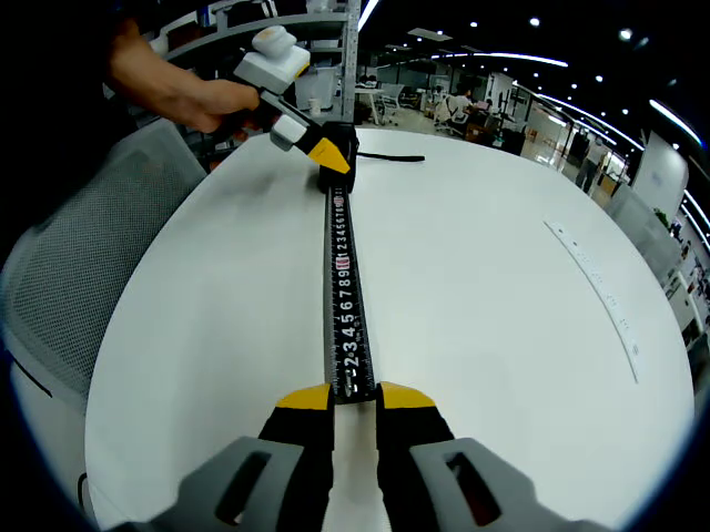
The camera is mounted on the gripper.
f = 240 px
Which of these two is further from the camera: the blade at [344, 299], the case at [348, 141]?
The case, it's more distant.
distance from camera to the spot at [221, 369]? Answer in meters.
The spot at [221, 369] sits about 0.128 meters away.
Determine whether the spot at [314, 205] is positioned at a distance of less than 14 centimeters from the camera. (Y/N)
N
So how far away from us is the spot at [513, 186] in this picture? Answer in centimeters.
The depth is 37.7 centimeters.
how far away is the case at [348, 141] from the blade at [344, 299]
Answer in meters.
I get 0.190 meters.
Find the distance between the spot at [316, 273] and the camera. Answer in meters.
0.190 meters, roughly.
